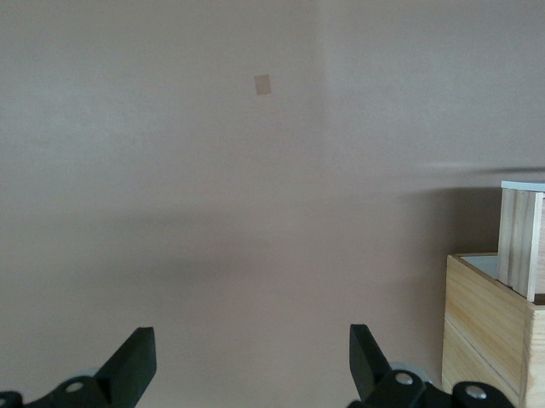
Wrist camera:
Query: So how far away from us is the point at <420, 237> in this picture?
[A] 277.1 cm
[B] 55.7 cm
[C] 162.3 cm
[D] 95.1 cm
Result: [B]
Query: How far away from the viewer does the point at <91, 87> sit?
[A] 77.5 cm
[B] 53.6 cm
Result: [B]
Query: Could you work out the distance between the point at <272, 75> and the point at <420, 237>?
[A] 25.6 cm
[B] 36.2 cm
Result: [B]
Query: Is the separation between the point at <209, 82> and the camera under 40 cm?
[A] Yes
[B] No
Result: [B]
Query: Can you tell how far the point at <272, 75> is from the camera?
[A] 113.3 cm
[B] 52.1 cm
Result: [B]
